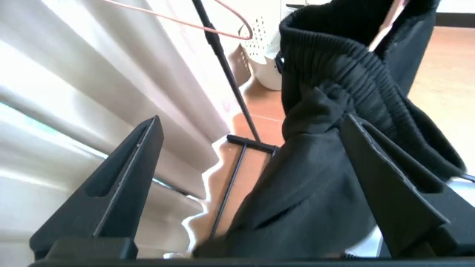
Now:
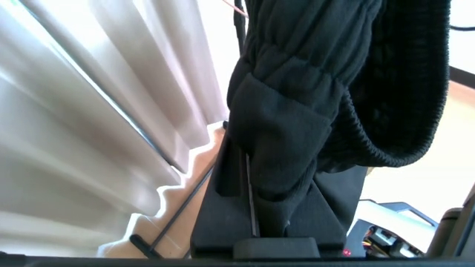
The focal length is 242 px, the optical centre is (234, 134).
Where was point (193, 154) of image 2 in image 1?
[206, 177]
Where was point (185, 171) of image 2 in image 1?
[203, 197]
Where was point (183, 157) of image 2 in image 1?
[197, 183]
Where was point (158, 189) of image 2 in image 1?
[182, 223]
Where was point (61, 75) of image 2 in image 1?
[47, 149]
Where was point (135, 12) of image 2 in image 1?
[104, 62]
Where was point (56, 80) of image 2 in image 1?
[45, 156]
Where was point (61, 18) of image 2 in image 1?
[29, 94]
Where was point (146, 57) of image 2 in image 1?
[129, 101]
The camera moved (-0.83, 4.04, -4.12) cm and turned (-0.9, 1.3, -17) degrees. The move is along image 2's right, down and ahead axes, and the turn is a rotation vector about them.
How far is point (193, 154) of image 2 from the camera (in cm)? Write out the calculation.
In image 1: (206, 177)
Lens distortion: small
With the camera's turn undone = (206, 177) rotated by (0.9, -1.3, 17) degrees = (190, 162)
Disparity in y = 162 - 154 = 8 px, too small to triangulate
Estimated depth ~ 134.4 cm
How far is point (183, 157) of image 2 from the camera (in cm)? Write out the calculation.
In image 1: (197, 183)
Lens distortion: small
With the camera's turn undone = (197, 183) rotated by (0.9, -1.3, 17) degrees = (179, 166)
Disparity in y = 166 - 157 = 9 px, too small to triangulate
Estimated depth ~ 121.8 cm
